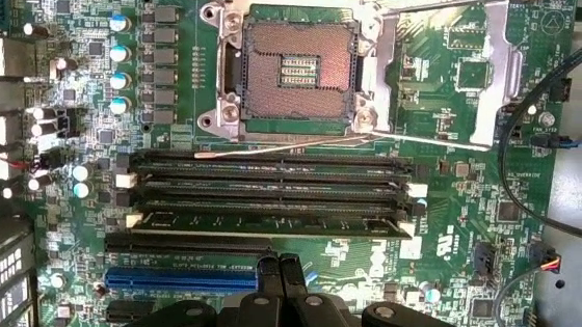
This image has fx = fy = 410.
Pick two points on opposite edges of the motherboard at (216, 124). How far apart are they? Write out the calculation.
Real span ≈ 22.8 cm
Endpoints: (2, 124), (502, 124)
Apparent span = 502 - 2 = 500 px
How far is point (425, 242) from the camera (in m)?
0.226
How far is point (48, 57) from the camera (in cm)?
21.2
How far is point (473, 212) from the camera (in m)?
0.223
